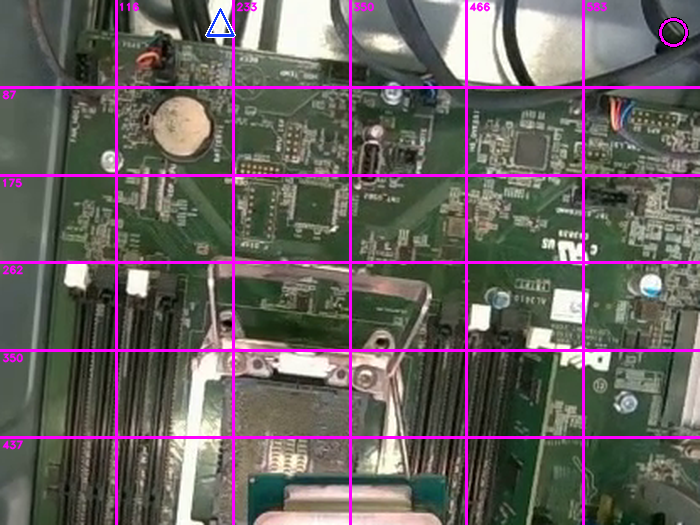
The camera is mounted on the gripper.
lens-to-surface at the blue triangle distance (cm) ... 25
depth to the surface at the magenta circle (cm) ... 24
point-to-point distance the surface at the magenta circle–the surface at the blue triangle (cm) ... 16
